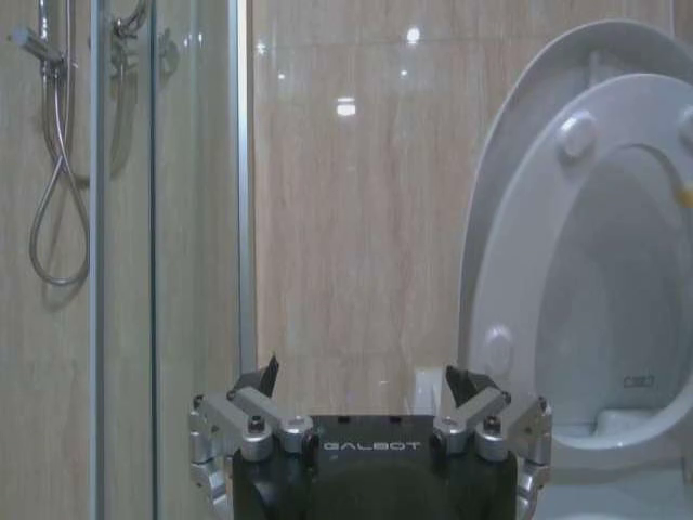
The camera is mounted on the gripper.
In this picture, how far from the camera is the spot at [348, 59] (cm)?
89.0 centimetres
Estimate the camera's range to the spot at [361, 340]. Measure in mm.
839 millimetres
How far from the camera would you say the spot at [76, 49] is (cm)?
85.7 centimetres
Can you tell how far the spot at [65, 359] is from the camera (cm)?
82.5 centimetres
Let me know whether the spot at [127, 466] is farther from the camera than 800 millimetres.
nope
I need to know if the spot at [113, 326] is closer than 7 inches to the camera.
nope
